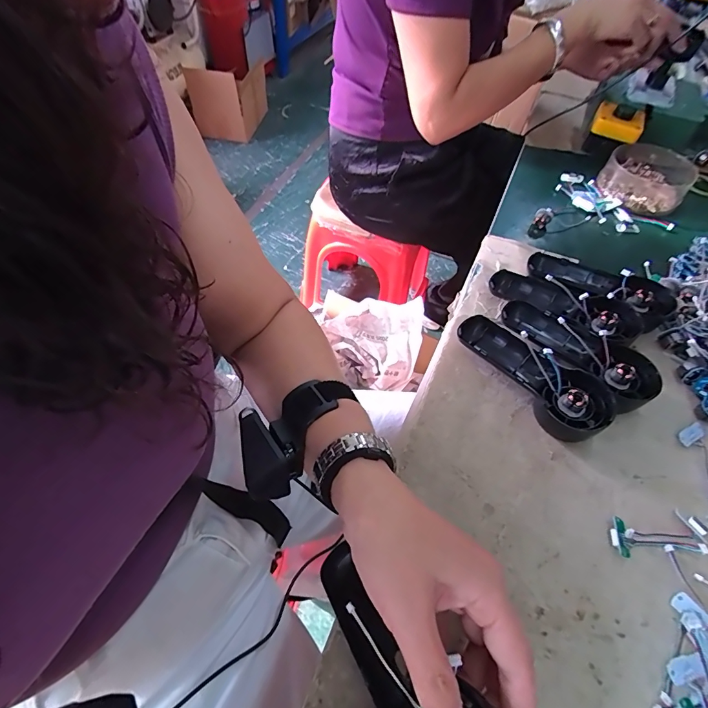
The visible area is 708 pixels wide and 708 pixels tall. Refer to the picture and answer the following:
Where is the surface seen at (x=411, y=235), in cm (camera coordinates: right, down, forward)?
(12.7, -26.3, 88.3)

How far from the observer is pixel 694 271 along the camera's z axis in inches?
18.88

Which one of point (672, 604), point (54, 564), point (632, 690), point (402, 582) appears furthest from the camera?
point (672, 604)

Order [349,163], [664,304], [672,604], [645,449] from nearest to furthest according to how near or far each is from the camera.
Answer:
[672,604]
[645,449]
[664,304]
[349,163]

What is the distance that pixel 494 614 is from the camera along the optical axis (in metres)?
0.209

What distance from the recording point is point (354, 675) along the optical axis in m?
0.261

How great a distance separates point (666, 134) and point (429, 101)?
0.411 metres

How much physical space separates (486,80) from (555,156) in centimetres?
18.6

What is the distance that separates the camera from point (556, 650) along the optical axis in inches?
10.76

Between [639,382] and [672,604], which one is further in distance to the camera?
[639,382]

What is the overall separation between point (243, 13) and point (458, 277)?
2.000 m

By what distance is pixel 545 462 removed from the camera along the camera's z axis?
347 mm

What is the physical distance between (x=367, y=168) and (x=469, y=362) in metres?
0.546

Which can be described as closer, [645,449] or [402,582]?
[402,582]

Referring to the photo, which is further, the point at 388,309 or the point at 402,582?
the point at 388,309

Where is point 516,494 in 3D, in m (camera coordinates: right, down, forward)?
(0.135, 0.116, 0.330)

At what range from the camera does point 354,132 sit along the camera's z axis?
76.8 cm

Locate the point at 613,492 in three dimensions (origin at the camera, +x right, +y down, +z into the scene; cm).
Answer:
(21.9, 11.7, 33.7)

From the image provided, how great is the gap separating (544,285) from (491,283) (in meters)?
0.056

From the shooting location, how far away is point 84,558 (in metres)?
0.170

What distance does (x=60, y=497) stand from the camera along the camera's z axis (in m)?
0.155

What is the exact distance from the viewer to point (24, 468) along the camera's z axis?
14.5 centimetres

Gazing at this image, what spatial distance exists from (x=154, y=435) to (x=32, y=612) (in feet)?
0.250
